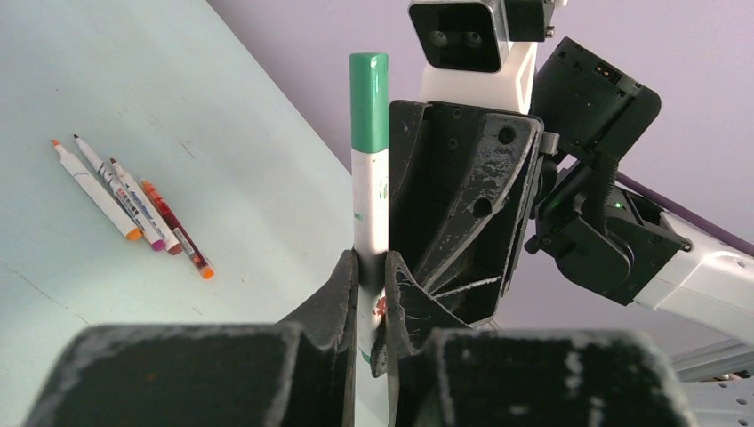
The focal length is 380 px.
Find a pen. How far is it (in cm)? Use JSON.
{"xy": [71, 164], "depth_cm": 33.3}
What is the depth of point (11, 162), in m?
0.307
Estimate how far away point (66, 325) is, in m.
0.277
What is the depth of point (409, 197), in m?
0.189
